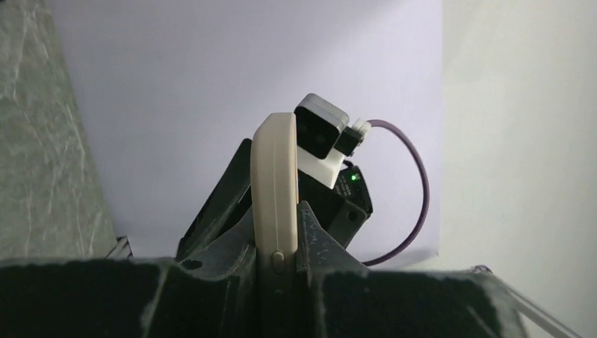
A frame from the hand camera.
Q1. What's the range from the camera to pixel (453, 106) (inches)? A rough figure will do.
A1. Depth: 36 in.

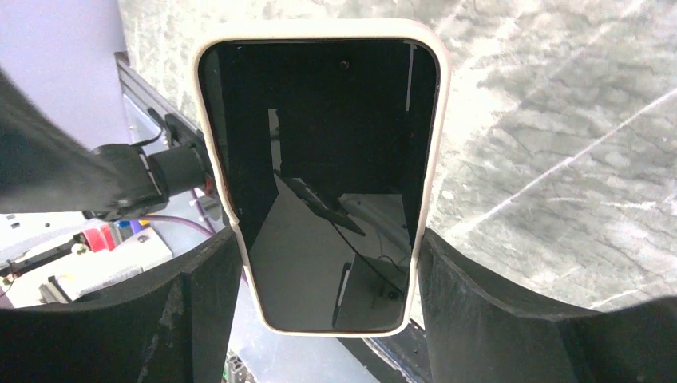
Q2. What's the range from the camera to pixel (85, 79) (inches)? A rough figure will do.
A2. Depth: 23 in.

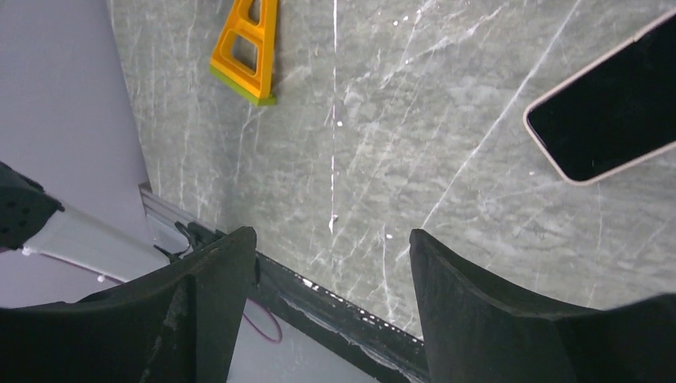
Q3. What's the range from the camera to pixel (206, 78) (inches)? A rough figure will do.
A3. Depth: 20 in.

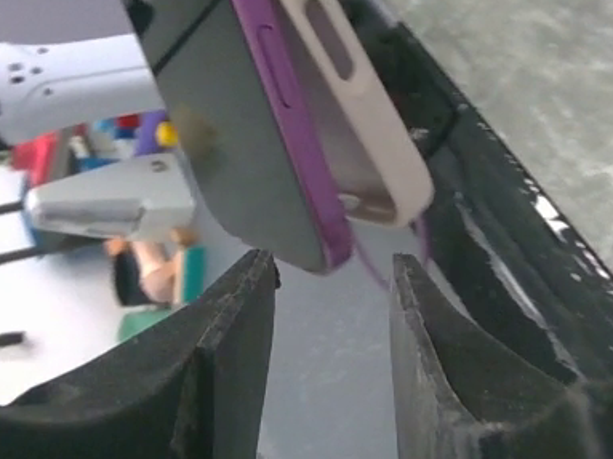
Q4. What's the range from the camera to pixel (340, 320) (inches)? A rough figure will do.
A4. Depth: 28 in.

